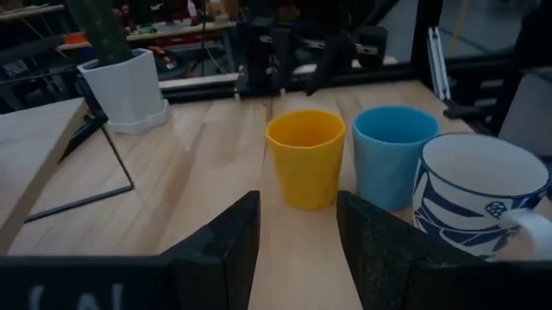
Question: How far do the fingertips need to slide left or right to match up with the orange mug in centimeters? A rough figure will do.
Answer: 2 right

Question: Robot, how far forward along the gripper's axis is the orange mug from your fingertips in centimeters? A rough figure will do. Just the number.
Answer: 17

